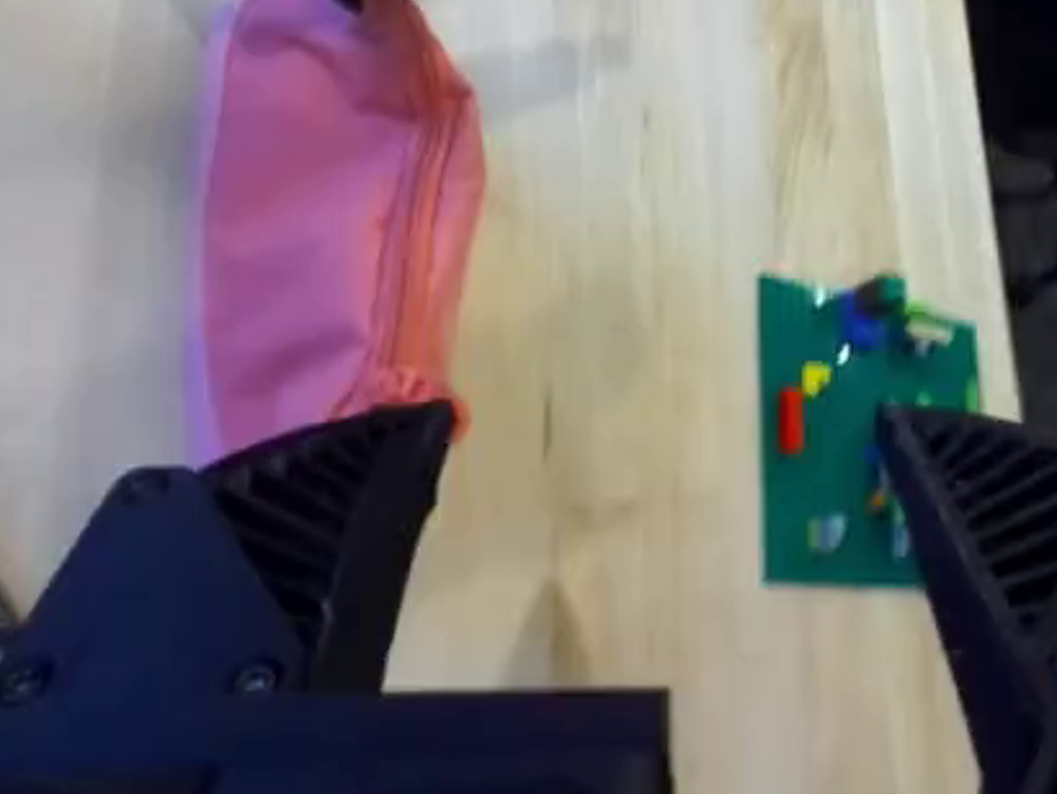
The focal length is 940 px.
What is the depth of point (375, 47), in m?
0.339
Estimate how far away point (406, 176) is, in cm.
32.9
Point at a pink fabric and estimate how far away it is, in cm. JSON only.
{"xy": [341, 122], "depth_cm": 34.3}
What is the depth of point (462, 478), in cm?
39.3
